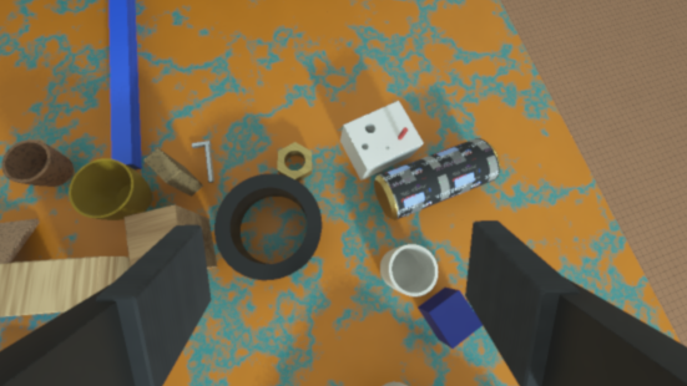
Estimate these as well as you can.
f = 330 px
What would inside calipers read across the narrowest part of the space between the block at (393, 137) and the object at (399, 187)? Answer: around 0.7 cm
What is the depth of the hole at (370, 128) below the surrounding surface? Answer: around 1.8 cm
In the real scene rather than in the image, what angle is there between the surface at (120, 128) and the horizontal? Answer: around 0 deg
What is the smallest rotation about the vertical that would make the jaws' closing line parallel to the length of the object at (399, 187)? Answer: around 21 deg
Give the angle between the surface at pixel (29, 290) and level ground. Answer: around 0 deg
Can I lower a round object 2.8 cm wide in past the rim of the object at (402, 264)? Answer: yes
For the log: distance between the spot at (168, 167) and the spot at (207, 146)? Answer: around 7.7 cm
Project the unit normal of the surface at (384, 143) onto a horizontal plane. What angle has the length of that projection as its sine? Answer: around 3 deg
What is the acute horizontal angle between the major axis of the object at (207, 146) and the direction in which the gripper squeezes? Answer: around 80 deg
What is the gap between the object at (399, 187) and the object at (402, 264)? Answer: around 2.9 cm
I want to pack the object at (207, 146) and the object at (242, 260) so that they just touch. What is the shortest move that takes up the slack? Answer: around 3.6 cm
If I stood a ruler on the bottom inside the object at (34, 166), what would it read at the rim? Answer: around 3.8 cm
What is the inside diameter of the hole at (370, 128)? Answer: around 1.2 cm
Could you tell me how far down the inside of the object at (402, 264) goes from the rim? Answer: around 4.8 cm
